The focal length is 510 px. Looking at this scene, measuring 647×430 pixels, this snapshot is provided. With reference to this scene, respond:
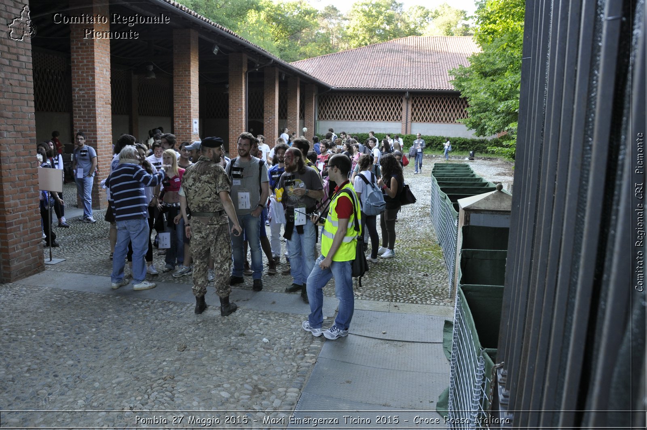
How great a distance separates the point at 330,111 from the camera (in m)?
35.0

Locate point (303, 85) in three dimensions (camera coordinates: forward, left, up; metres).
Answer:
(32.34, 1.30, 8.24)

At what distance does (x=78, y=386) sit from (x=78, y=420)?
0.49m

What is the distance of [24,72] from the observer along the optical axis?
21.9ft

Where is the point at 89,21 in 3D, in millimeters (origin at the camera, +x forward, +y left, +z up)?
(11609, 5342, 4407)

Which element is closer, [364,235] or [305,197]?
[305,197]

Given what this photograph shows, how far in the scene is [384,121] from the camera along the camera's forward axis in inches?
1367

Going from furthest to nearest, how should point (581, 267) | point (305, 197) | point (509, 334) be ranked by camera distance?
point (305, 197) → point (509, 334) → point (581, 267)

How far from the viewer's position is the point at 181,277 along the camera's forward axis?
274 inches

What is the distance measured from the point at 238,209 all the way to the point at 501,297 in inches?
149

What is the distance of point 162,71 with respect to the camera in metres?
23.5

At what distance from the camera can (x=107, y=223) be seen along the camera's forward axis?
10.5 metres

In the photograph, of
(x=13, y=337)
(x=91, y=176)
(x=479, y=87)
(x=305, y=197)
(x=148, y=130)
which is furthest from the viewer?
(x=148, y=130)

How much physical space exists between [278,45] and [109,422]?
54.7 meters

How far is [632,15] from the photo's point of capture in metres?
1.10

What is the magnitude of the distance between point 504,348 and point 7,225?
645 centimetres

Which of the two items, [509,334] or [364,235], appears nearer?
[509,334]

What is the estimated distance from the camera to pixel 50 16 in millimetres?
13820

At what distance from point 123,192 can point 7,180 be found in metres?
1.66

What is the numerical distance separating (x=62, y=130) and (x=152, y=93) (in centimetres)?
739

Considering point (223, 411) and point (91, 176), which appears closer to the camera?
point (223, 411)

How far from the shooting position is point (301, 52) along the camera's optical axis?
5756 centimetres

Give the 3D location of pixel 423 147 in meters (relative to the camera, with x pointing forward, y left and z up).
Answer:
(23.89, -4.71, 3.19)
